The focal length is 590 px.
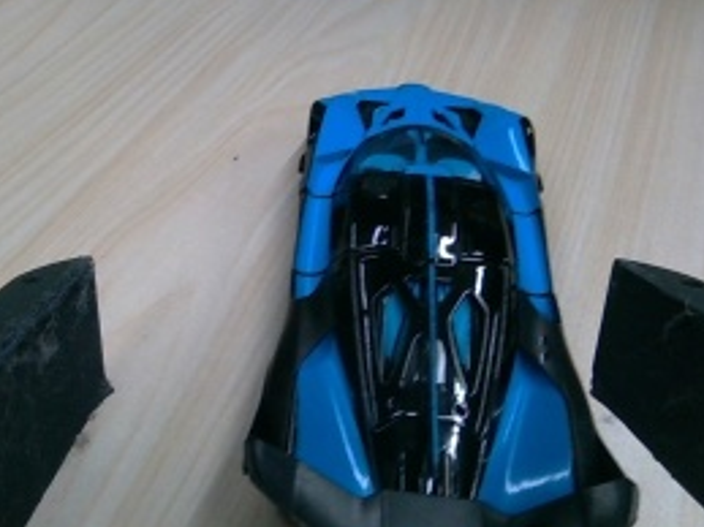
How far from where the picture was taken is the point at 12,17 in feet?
0.81

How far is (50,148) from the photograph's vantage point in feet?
0.65

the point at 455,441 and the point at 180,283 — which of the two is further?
the point at 180,283

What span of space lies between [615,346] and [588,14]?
21.2 cm

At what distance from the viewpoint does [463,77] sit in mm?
231

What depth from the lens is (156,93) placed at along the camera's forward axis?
0.712 ft

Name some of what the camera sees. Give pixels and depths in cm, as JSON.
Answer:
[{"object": "blue toy car", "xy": [428, 316], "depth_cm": 12.9}]

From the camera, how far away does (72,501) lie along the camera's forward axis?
12.9 cm

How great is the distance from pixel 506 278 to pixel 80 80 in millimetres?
180

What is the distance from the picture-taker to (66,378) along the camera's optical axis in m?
0.08

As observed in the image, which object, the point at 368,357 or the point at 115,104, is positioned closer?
the point at 368,357

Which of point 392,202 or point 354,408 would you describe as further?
point 392,202

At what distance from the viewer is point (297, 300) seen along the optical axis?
0.448 feet

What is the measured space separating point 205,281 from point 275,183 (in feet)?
0.14

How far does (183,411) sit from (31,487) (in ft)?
0.25

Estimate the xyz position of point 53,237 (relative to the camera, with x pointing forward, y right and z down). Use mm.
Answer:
(173, -92, -8)

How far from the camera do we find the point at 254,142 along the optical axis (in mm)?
203

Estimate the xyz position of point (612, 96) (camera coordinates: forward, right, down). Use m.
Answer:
(0.227, 0.097, -0.062)
